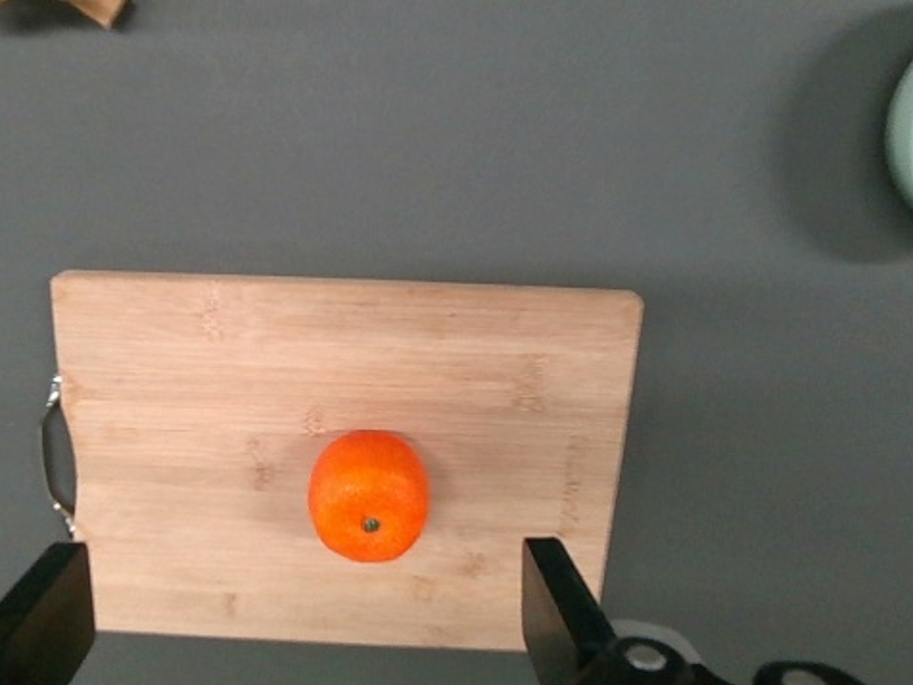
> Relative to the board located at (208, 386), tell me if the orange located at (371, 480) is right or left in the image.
Right
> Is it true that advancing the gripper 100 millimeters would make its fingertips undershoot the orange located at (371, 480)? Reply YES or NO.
YES
